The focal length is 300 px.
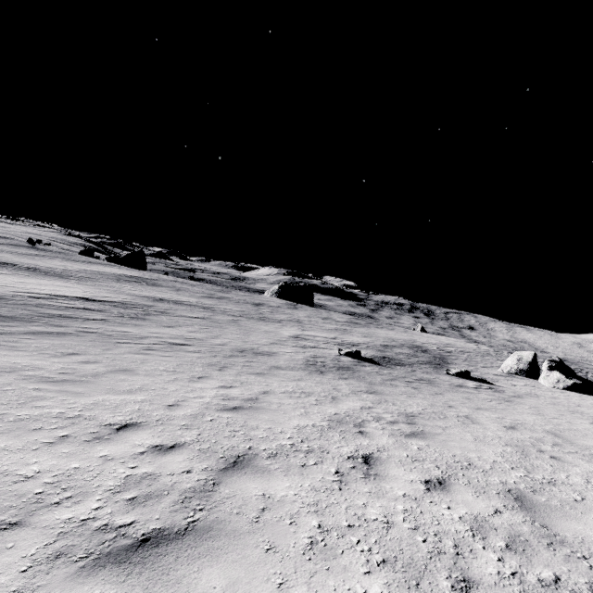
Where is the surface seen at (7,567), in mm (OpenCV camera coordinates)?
(-2219, 2083, 2279)

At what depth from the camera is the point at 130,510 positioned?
10.1 ft

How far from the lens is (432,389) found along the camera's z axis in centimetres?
1340

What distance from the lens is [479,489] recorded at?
446 cm

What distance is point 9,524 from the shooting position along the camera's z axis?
270cm

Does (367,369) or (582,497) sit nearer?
(582,497)

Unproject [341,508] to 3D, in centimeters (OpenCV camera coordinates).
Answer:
(54, 252, 353)

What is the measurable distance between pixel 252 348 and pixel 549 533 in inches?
530

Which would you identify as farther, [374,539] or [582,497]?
[582,497]

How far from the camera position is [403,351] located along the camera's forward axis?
27203 mm

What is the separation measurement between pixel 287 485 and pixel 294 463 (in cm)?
64

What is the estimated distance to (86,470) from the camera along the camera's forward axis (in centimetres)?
370

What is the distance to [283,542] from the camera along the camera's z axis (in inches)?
113

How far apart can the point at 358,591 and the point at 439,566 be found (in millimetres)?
948

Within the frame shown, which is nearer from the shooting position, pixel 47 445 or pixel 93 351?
pixel 47 445

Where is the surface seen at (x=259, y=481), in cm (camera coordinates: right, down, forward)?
(-48, 245, 393)

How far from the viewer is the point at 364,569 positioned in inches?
104

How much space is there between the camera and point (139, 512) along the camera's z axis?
306 centimetres

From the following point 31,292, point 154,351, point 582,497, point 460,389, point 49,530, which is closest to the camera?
point 49,530

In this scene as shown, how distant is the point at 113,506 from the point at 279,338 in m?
18.3

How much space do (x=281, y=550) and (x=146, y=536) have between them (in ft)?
4.10

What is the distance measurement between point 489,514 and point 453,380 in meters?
14.9

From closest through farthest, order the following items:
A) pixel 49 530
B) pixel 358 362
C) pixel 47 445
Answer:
pixel 49 530
pixel 47 445
pixel 358 362
